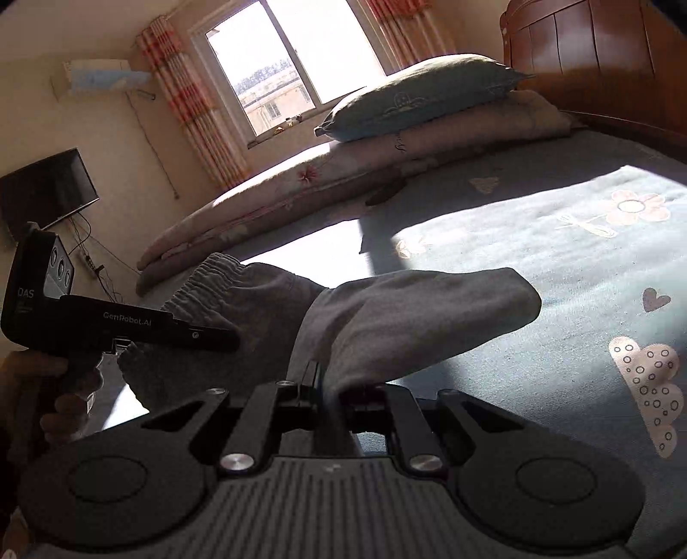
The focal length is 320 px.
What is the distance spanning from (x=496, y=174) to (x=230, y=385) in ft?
2.540

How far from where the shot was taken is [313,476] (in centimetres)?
5.3

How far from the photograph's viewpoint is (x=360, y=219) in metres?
0.809

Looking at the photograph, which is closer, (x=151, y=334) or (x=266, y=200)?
(x=151, y=334)

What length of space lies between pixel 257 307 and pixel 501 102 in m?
1.066

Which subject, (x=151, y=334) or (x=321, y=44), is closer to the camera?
(x=151, y=334)

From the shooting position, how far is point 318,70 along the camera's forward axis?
7.456 ft

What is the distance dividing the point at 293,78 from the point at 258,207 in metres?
1.957

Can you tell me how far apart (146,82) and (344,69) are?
5.982 ft

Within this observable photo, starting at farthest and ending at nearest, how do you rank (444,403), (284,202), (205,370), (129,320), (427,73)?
(284,202)
(427,73)
(205,370)
(129,320)
(444,403)

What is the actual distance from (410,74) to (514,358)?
3.189ft

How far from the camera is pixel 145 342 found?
187mm

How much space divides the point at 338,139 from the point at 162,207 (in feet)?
6.129

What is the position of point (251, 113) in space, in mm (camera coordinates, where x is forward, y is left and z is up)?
(2522, 761, 1658)

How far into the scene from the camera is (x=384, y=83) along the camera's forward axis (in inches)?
34.66

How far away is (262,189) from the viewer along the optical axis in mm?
1101

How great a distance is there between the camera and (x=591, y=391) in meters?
0.193

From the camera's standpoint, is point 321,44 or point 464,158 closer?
point 464,158

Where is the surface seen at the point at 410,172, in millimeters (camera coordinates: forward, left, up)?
(968, -252, 395)

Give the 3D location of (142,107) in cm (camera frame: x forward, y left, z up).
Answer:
(210.8, 172.2, 167.4)

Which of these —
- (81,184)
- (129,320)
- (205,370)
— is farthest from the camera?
(81,184)

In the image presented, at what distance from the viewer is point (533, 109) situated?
76.4cm

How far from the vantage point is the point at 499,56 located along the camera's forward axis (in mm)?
1479
